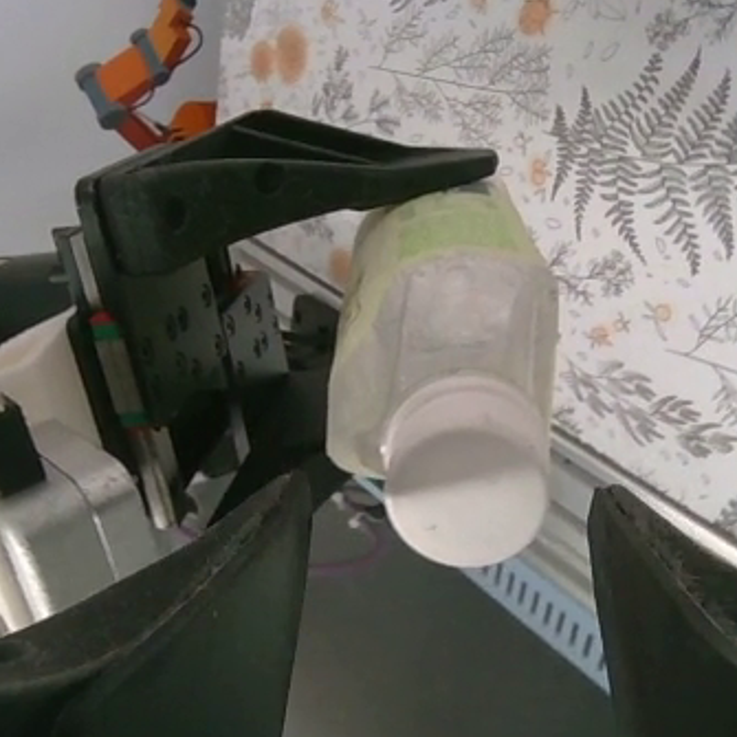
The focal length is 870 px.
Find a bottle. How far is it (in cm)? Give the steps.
Location: (445, 342)
Edges: (333, 366), (552, 377)
Size in pixels = √((552 − 333)² + (377 − 366)²) = 219 px
Real size ≈ 4.7 cm
Distance = focal length × real size ÷ size in pixels = 870 × 4.7 ÷ 219 = 18.7 cm
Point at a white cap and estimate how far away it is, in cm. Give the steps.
Location: (465, 447)
Edges: (466, 375), (466, 566)
Size in pixels = 566 − 375 = 191 px
Real size ≈ 3.4 cm
Distance = focal length × real size ÷ size in pixels = 870 × 3.4 ÷ 191 = 15.5 cm
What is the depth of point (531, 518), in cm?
15.1
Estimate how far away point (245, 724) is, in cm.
10.4
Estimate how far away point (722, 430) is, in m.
0.419
